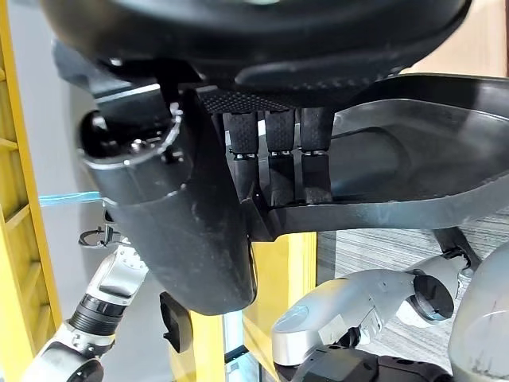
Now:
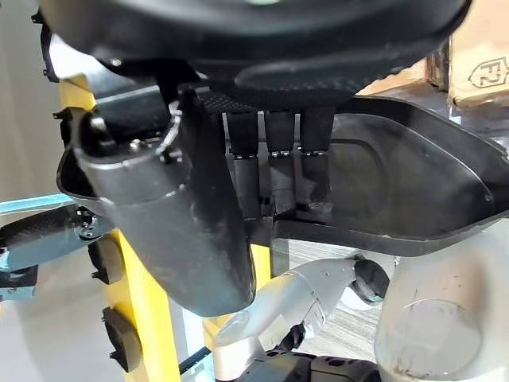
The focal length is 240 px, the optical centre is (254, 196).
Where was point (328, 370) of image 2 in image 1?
[397, 367]
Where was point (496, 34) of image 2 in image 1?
out of view
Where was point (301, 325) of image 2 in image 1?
[357, 329]
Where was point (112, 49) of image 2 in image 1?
on the gripper
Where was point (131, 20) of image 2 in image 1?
on the gripper
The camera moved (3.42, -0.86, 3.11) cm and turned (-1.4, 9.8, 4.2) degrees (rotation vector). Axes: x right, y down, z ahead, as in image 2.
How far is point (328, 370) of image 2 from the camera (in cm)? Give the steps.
In image 1: (397, 367)
Lens distortion: small
Without the rotation = (397, 367) rotated by (1.4, -9.8, -4.2) degrees = (355, 336)
Parallax in y = 336 − 370 = -34 px
Pixels from centre = 336 − 196 = 140 px
Depth = (focal length × move down − pixels from centre × move ahead) ÷ parallax = (240 × (-0.86) − 140 × 3.11) ÷ (-34) = (-206.4 − 435.4) ÷ (-34) = -641.8 ÷ (-34) = 18.9 cm
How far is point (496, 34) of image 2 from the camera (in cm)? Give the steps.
In image 1: out of view, so can't triangulate
Estimated depth ≈ 22.5 cm
